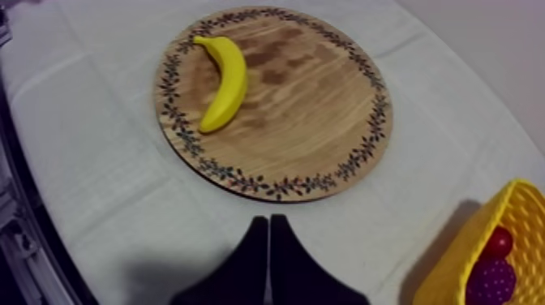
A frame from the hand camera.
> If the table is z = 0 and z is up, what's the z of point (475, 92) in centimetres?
Around 0.0 cm.
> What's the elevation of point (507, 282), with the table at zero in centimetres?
Around 4.7 cm.
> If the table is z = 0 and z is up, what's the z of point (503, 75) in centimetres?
Around 3.9 cm.
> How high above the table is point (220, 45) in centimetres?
Around 2.6 cm.
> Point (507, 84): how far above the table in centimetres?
Around 3.4 cm.
